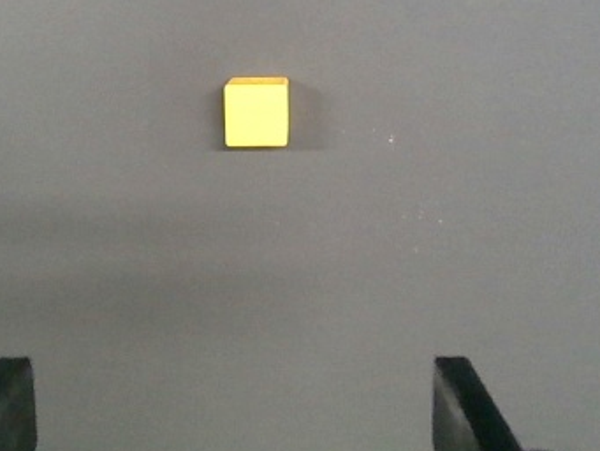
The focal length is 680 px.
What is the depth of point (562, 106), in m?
0.581
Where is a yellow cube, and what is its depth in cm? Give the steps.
Location: (254, 101)
Opposite edges: (256, 78), (256, 147)
Apparent size = 147 - 78 = 69 px
Real size ≈ 5.5 cm
Depth = focal length * real size / apparent size = 680 * 5.5 / 69 = 54.2 cm
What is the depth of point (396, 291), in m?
0.624
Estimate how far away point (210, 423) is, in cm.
66.2
